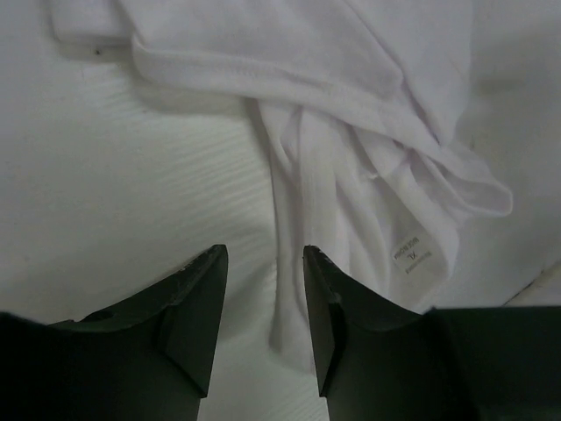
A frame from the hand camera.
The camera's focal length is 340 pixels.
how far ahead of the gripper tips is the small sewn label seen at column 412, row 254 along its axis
26 mm
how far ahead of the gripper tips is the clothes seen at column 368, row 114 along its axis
58 mm
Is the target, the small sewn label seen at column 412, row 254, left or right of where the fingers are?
right
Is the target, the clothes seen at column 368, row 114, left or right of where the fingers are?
right
